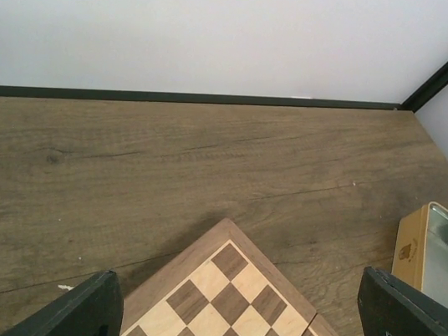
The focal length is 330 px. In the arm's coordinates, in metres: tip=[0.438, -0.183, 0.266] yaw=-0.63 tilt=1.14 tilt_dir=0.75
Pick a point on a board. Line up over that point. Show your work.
Board: at (217, 308)
Where the gripper would land: below the image
Offset right in the image ≈ 0.068 m
Offset up in the image ≈ 0.059 m
Image right, in the arm's axes = (cos(yaw), sin(yaw)) = (cos(-0.63), sin(-0.63)) = (0.808, -0.589)
Image up, in the arm's axes = (-sin(yaw), cos(yaw)) = (0.589, 0.808)
Move = offset right × image right + offset up × image up = 0.068 × (0.808, -0.589) + 0.059 × (0.589, 0.808) = (0.090, 0.008) m
Target = tip + move = (0.438, -0.183) + (0.090, 0.008) = (0.528, -0.175) m
Length of the move = √(0.090² + 0.008²) = 0.090 m
Lined up before moving (within 0.02 m)? 0.090 ≥ 0.02, so no
